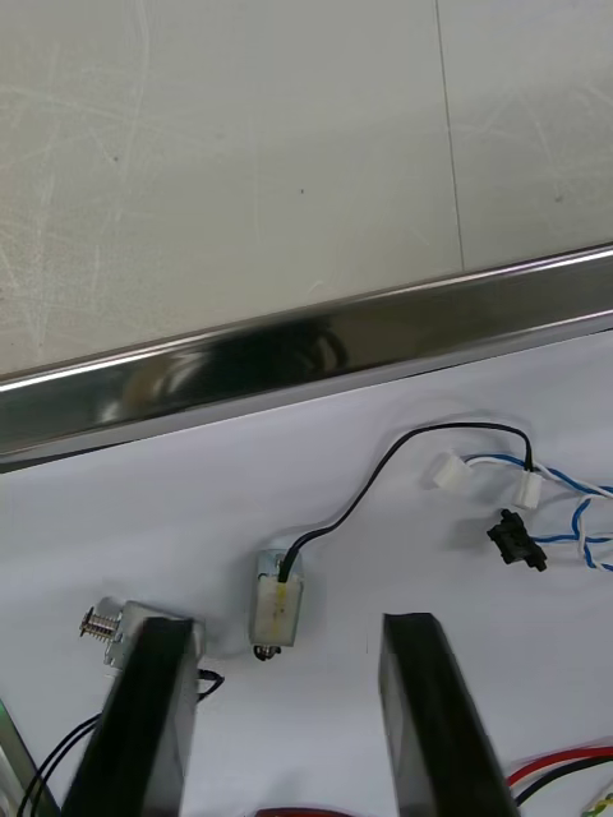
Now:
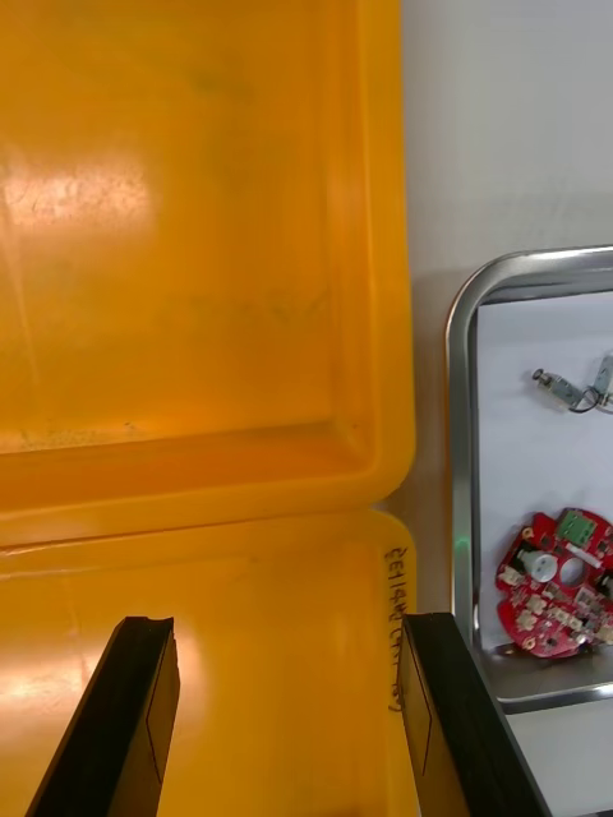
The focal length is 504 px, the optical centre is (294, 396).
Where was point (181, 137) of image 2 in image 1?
out of view
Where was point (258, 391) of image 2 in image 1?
out of view
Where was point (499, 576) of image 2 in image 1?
out of view
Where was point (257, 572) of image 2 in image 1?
out of view
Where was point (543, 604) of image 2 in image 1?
out of view
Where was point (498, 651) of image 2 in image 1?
out of view
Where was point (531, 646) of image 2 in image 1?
out of view
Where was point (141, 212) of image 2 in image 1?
out of view
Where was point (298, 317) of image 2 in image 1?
out of view
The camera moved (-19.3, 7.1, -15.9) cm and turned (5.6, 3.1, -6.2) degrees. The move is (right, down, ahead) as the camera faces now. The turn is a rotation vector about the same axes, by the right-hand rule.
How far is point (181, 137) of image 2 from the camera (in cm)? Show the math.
Same point in image 1: out of view, so can't triangulate
Depth ≈ 23.2 cm
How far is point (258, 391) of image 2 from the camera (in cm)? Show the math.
Same point in image 1: out of view, so can't triangulate
Depth ≈ 26.1 cm
